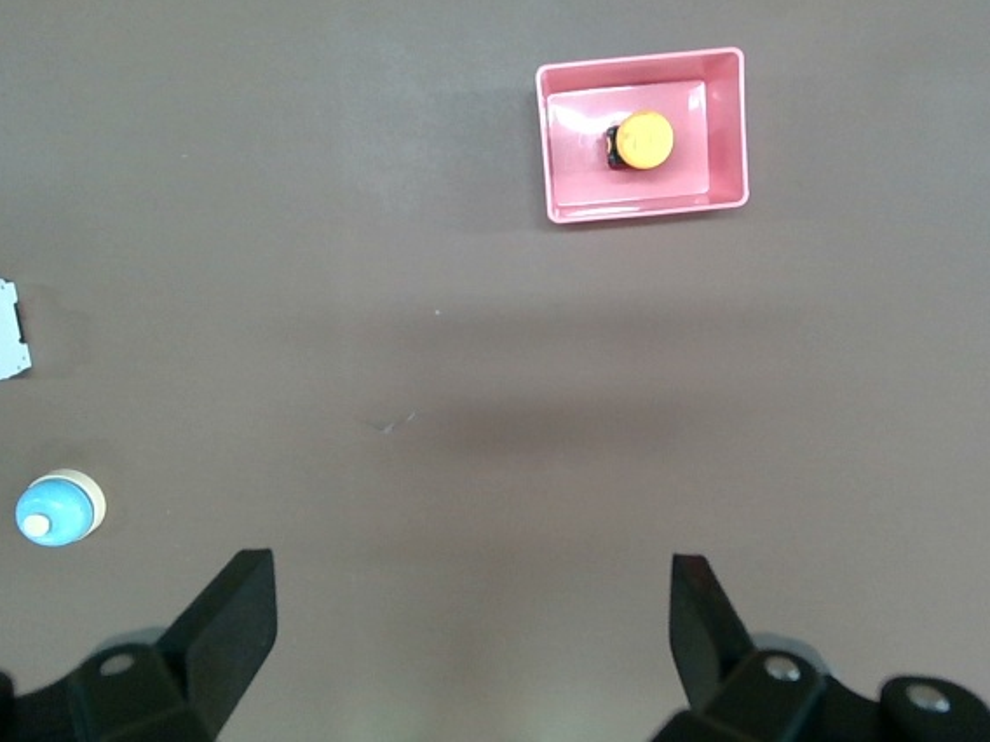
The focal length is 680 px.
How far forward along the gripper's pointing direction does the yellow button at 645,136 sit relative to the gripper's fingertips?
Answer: 12.4 inches
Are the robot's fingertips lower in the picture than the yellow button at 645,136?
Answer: Yes
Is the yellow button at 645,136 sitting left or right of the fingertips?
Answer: Right
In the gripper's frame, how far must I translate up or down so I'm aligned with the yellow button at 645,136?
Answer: Up 6.1 inches
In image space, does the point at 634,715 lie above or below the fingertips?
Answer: Below
